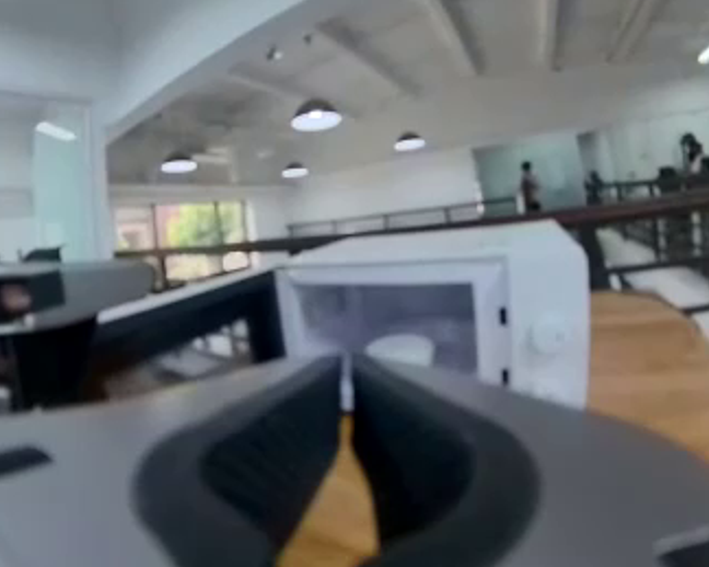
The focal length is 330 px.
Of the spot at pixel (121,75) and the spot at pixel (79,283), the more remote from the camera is the spot at pixel (121,75).
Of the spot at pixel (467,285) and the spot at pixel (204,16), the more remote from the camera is the spot at pixel (204,16).
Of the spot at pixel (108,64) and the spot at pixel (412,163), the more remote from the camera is the spot at pixel (412,163).
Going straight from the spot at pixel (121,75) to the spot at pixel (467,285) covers 3.3m.
